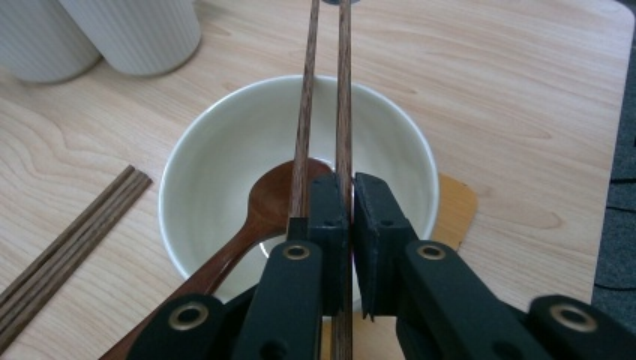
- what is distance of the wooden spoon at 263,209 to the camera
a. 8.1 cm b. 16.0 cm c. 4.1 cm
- b
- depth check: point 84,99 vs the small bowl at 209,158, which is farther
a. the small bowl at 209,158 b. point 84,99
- b
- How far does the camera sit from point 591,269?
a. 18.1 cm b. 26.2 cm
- a
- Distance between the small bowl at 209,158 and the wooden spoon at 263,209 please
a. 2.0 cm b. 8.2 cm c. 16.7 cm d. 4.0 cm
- d
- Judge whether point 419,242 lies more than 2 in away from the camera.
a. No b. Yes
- b
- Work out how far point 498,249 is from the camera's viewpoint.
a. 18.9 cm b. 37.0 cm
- a
